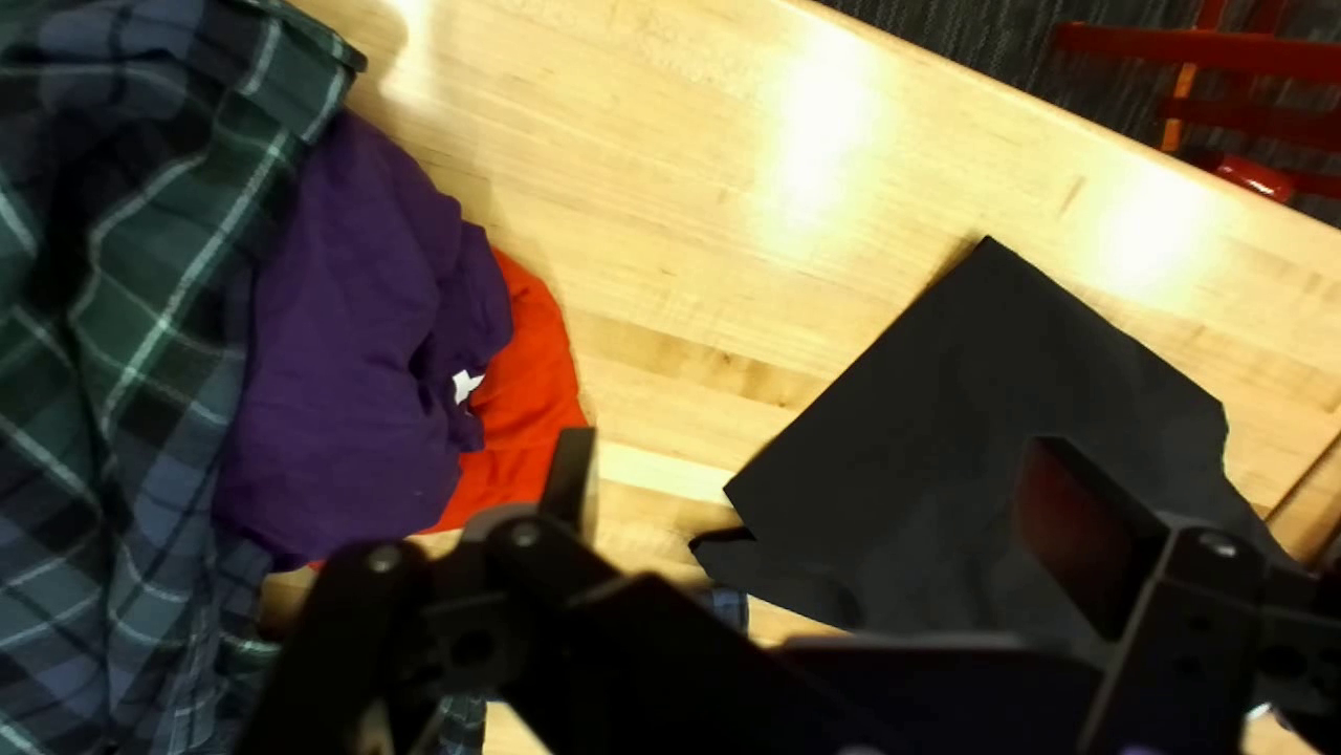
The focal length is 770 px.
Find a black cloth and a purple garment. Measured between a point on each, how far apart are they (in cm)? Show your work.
Black cloth: pixel (877, 548), depth ≈ 49.1 cm
Purple garment: pixel (383, 316), depth ≈ 31.0 cm
Offset in the image plane ≈ 28.1 cm
Depth offset = 49.1 − 31.0 = 18.1 cm
Total distance = √(offset in the image plane² + depth offset²) = √(28.1² + 18.1²) = 33.4 cm
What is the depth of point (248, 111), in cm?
28.8
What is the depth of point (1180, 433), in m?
0.487
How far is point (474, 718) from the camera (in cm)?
46.6
